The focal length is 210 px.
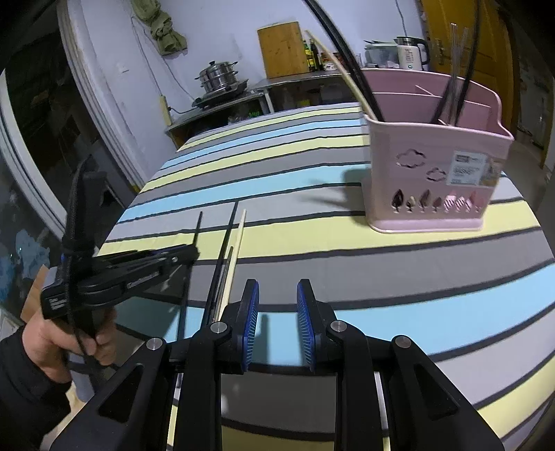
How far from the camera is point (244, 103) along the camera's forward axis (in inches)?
45.07

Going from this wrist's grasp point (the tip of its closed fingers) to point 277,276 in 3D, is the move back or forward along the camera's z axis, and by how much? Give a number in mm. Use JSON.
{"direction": "forward", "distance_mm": 64}

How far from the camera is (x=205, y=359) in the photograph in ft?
0.196

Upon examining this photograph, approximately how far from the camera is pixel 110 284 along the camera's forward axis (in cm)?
11.4

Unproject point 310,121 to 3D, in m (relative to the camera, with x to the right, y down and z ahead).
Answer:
(0.081, -0.260, 0.444)

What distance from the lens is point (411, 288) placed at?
0.480 feet

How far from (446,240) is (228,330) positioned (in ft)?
0.680

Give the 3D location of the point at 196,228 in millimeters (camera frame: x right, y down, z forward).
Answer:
(-109, -7, 280)

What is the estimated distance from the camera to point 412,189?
153 millimetres

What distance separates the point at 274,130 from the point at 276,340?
0.449 metres

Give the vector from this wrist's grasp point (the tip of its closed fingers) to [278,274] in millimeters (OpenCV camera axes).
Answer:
(2, 1, 66)

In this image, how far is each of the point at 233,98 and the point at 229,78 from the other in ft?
0.672

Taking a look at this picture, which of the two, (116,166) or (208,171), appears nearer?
(208,171)

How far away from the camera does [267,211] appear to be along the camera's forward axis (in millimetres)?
259

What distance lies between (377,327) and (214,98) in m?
1.418

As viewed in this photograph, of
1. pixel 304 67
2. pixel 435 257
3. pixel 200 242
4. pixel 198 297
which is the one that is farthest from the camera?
pixel 304 67

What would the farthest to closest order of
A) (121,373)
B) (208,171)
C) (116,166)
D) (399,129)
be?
1. (116,166)
2. (208,171)
3. (399,129)
4. (121,373)

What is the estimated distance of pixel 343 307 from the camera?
15.6 centimetres

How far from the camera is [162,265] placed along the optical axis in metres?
0.162

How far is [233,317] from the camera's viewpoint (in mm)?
87

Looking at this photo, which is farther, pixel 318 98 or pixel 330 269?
pixel 318 98

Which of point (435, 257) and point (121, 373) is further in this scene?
point (435, 257)

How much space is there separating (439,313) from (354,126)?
0.381 meters

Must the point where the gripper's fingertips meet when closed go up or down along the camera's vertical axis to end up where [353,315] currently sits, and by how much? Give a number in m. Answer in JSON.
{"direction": "down", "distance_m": 0.027}

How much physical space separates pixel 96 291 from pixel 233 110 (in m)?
1.426

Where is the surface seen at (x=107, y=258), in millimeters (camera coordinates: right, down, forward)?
(-180, 27, 175)

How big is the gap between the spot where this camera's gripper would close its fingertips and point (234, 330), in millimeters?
54
